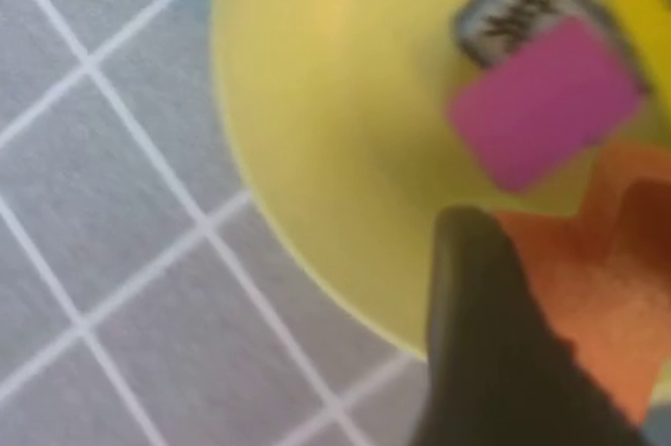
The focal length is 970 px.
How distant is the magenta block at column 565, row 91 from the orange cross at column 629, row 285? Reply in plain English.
Going straight from the orange cross at column 629, row 285 to the magenta block at column 565, row 91 covers 8.4 centimeters.
